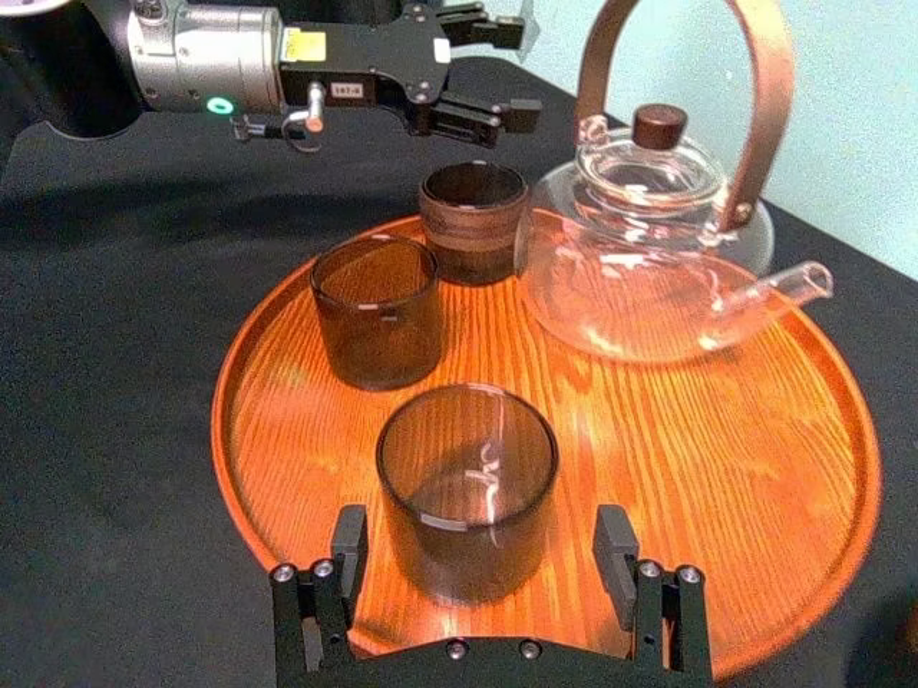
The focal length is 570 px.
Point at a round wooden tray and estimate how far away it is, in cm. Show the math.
Position in the image: (737, 455)
Edges: (213, 448), (879, 497)
Size in the image = √((879 - 213)² + (497 - 448)²) = 668 px
Physical size ≈ 29.7 cm
Distance from the camera = focal length × physical size / size in the image = 570 × 29.7 / 668 = 25.3 cm
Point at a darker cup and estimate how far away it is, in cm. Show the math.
Position in the image: (375, 283)
Edges: (365, 238), (398, 385)
Size in the image = √((398 - 365)² + (385 - 238)²) = 151 px
Physical size ≈ 8.6 cm
Distance from the camera = focal length × physical size / size in the image = 570 × 8.6 / 151 = 32.5 cm
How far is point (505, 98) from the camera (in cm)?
67.5
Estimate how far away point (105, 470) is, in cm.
27.6
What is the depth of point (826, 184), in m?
0.424
